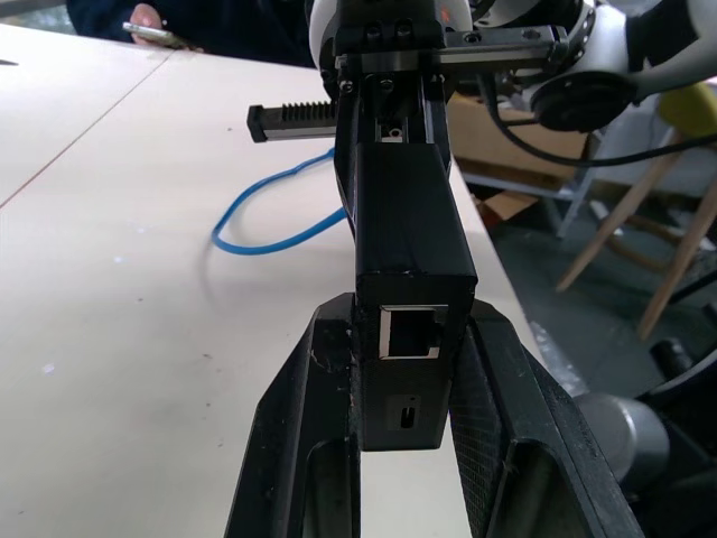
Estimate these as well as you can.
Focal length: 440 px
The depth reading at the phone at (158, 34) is 629 mm.
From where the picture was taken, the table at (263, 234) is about 325 mm away.
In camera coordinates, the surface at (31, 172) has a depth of 341 mm.
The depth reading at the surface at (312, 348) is 74 mm.
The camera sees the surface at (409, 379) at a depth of 87 mm.
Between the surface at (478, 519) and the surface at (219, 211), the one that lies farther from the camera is the surface at (219, 211).
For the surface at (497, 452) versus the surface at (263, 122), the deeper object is the surface at (263, 122).
